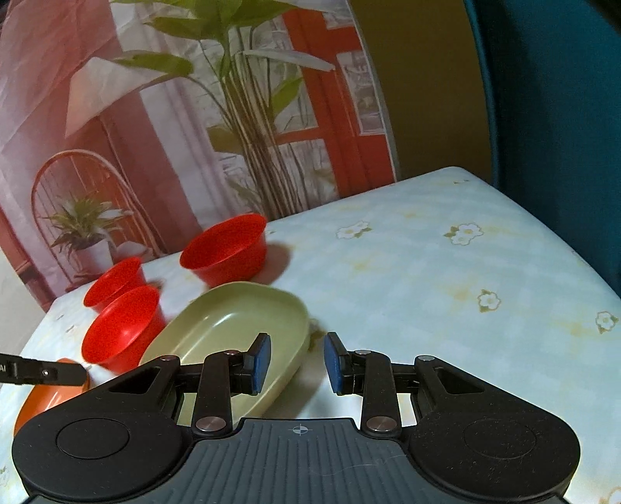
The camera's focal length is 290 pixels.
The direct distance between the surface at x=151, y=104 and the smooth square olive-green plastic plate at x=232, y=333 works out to 449 millimeters.
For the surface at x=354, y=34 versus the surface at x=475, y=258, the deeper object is the surface at x=354, y=34.
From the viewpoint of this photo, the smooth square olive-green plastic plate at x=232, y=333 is 269 millimeters away.
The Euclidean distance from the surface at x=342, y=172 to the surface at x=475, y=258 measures 305 millimeters.
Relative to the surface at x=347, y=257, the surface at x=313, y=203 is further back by 204 millimeters.
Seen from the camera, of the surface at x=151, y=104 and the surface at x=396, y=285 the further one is the surface at x=151, y=104.
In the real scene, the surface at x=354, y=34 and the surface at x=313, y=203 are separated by 319 millimeters, point to point.
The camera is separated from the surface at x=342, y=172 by 488 millimeters.
